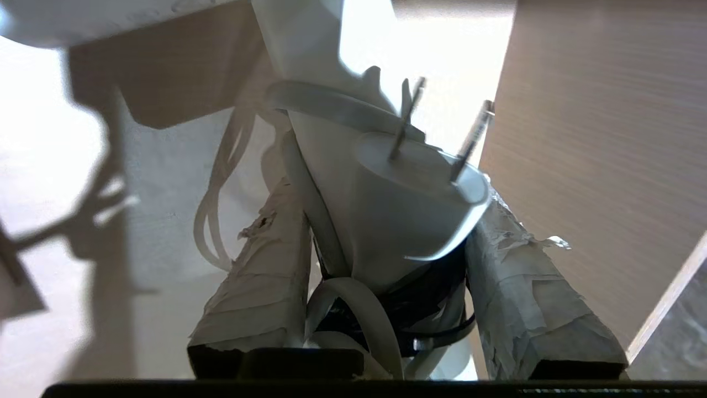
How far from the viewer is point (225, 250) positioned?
37.3 centimetres

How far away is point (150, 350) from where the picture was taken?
0.368m
